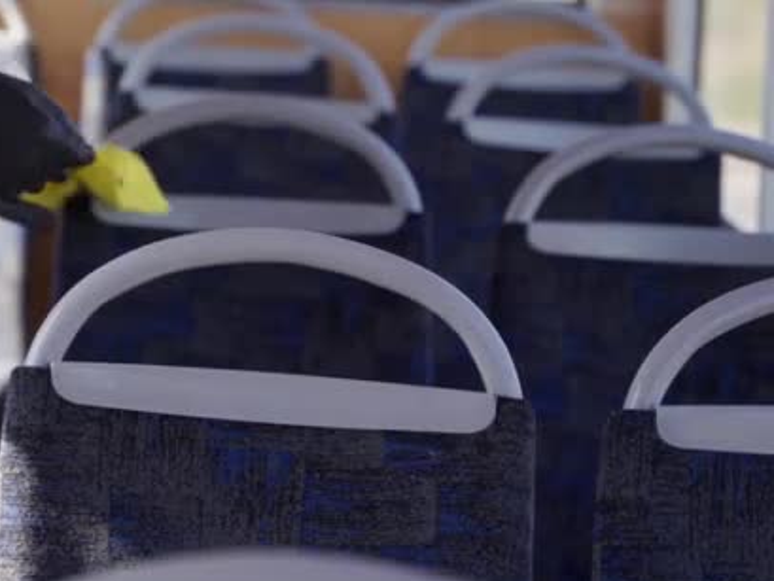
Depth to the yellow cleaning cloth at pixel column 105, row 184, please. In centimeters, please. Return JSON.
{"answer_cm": 262.8}
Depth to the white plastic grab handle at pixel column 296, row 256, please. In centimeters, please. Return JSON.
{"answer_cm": 206.2}
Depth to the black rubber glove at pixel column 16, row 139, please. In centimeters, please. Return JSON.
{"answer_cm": 248.7}
